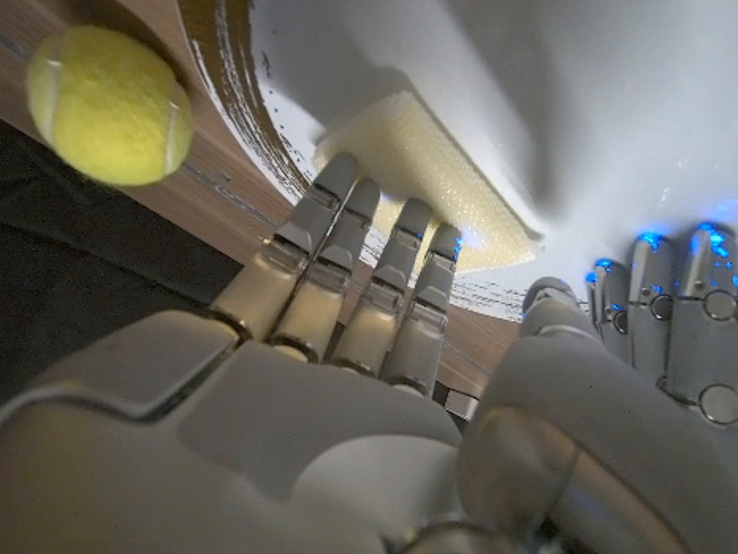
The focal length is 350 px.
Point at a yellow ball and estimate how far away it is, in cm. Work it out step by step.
Position in the image: (110, 102)
Opposite edges: (67, 162), (152, 49)
Span in pixels = sqrt((152 - 67)^2 + (162 - 49)^2) = 141 px
True span: about 6.0 cm
Distance from the camera = focal length * true span / span in pixels = 350 * 6.0 / 141 = 14.9 cm
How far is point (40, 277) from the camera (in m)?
0.430
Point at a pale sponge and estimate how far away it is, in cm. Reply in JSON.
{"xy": [456, 165], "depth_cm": 12.9}
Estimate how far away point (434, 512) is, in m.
0.055
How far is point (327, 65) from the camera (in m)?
0.125
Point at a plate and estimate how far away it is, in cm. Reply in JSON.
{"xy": [623, 94], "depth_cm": 9.7}
